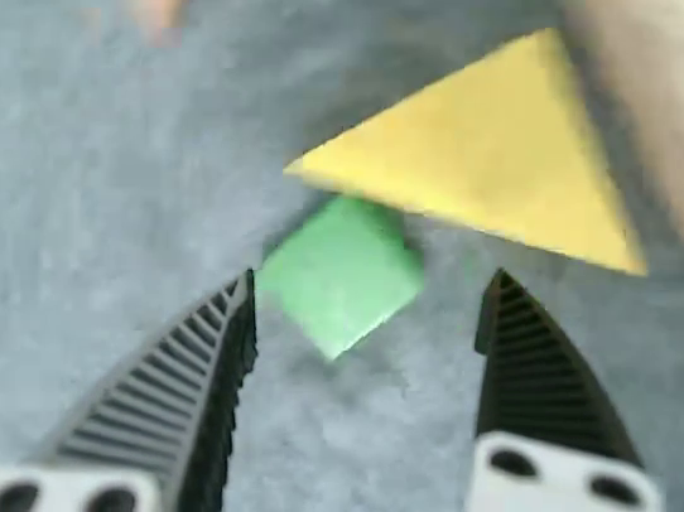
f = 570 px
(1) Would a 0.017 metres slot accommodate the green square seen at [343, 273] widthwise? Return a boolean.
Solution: False
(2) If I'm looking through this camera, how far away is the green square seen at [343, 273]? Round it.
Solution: 6 inches.
